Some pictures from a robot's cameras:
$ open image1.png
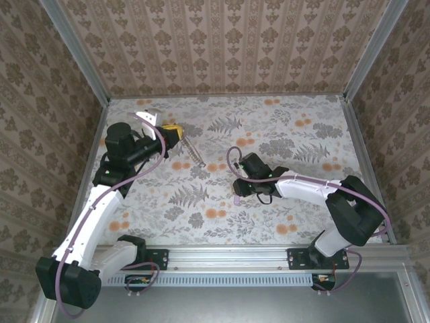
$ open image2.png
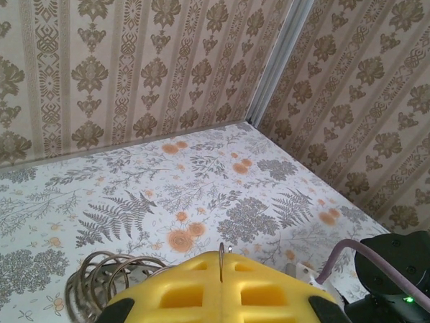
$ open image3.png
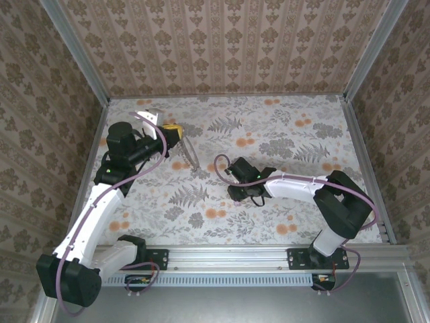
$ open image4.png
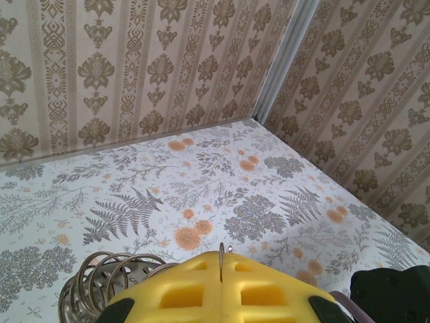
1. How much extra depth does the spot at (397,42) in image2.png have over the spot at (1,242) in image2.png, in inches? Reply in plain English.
The spot at (397,42) in image2.png is farther from the camera than the spot at (1,242) in image2.png by 10.4 inches.
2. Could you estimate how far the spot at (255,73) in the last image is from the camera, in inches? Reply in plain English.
From where the picture was taken, the spot at (255,73) in the last image is about 33.7 inches away.
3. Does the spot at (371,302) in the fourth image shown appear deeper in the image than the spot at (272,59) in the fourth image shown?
No.
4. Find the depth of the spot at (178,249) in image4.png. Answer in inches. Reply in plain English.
The distance from the camera to the spot at (178,249) in image4.png is 18.3 inches.
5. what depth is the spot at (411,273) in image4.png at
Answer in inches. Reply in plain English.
The z-distance from the camera to the spot at (411,273) in image4.png is 8.4 inches.
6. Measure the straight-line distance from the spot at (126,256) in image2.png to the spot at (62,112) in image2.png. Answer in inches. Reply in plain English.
The distance separating the spot at (126,256) in image2.png and the spot at (62,112) in image2.png is roughly 12.2 inches.
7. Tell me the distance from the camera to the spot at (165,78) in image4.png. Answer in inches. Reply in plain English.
The estimated depth of the spot at (165,78) in image4.png from the camera is 25.1 inches.
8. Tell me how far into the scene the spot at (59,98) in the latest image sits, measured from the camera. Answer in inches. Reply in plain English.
The z-distance from the camera to the spot at (59,98) in the latest image is 20.0 inches.
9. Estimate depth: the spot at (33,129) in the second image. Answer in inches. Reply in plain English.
Seen from the camera, the spot at (33,129) in the second image lies at a depth of 20.4 inches.
